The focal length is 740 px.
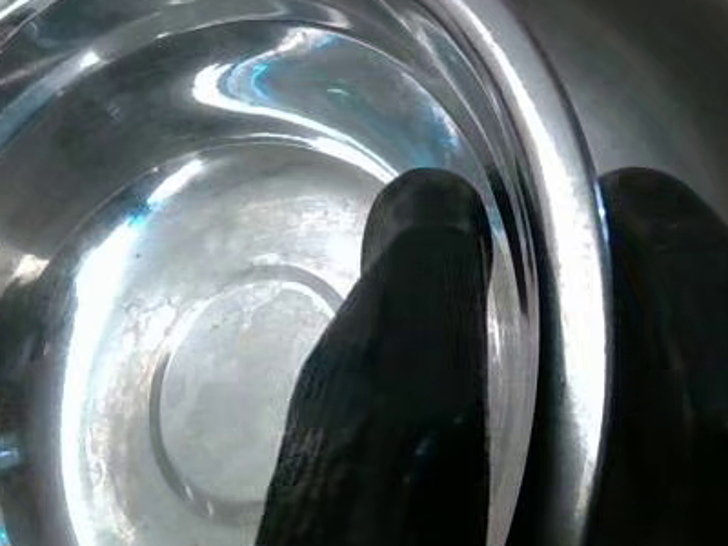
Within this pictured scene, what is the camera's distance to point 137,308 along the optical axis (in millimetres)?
150

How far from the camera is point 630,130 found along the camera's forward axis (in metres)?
0.119

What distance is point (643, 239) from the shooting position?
67 mm

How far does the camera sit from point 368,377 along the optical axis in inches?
2.43

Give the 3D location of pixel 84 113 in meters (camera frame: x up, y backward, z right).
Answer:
(0.031, -0.144, -0.053)

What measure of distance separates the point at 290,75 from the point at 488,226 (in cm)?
6.5

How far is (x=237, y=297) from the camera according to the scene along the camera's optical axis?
140 millimetres

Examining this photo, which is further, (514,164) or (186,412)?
(186,412)

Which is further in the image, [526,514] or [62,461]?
[62,461]

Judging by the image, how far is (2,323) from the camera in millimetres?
149

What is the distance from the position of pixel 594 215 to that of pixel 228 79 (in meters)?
0.089

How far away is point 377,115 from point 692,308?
0.077m

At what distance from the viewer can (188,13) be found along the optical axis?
12.9 centimetres

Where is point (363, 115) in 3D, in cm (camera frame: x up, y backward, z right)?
(2.8, -12.8, 0.0)

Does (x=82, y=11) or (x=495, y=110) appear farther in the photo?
(x=82, y=11)

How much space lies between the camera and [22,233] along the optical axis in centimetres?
15.0

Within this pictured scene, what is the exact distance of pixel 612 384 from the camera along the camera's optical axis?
6.4 cm

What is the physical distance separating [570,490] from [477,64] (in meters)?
0.048

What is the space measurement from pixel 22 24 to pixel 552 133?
102mm

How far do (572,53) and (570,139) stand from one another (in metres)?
0.059

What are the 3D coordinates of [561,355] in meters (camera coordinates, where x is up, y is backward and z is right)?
(-0.008, -0.067, 0.018)
